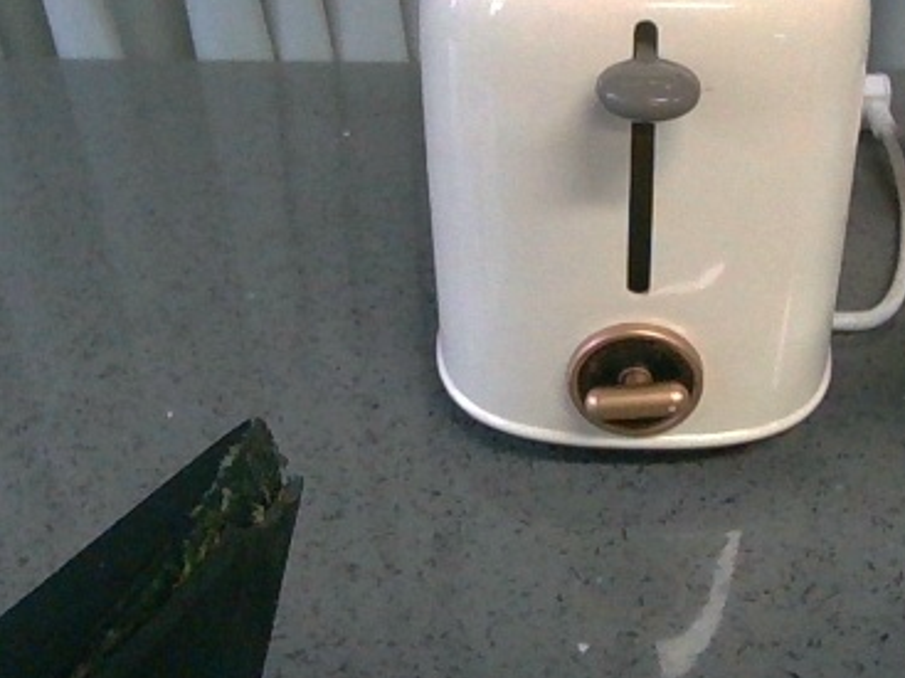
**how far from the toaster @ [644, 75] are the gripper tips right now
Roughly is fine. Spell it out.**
Fourteen centimetres

